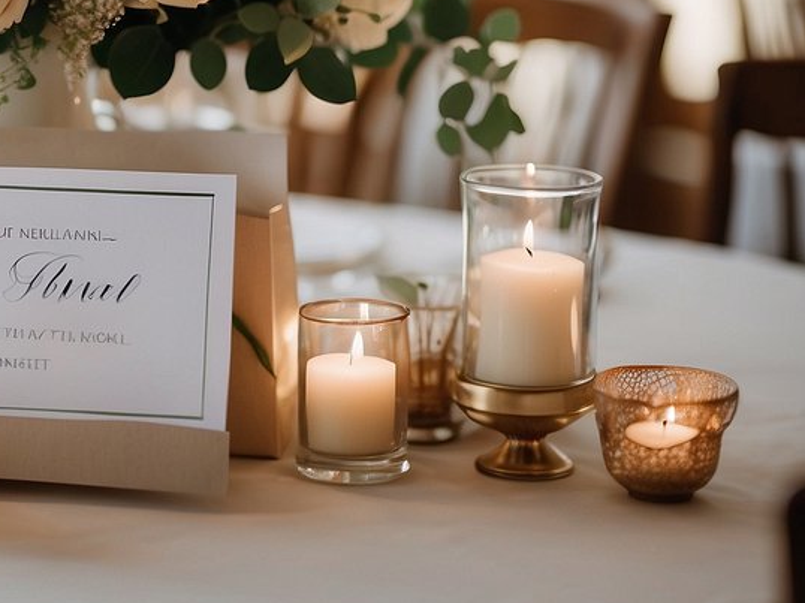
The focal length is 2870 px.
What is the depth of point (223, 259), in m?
1.456
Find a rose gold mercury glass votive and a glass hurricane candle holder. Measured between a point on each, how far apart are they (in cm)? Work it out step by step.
Rose gold mercury glass votive: at (663, 427), depth ~ 143.3 cm
Glass hurricane candle holder: at (527, 310), depth ~ 145.4 cm
Offset in the image plane ~ 8.6 cm
Depth offset = 145.4 - 143.3 = 2.1 cm
Total distance = sqrt(offset in the image plane**2 + depth offset**2) = sqrt(8.6**2 + 2.1**2) = 8.9 cm
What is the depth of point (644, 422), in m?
1.436
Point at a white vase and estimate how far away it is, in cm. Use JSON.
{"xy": [26, 103], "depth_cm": 164.7}
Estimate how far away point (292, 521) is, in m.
1.414
